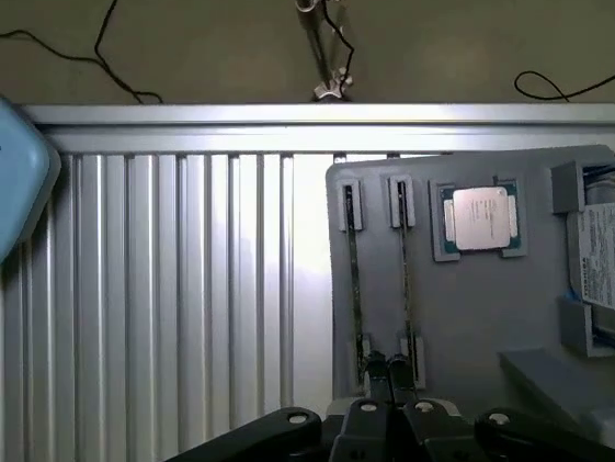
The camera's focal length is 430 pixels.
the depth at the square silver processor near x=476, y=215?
Its depth is about 294 mm.
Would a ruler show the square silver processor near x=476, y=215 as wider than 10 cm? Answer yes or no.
No.
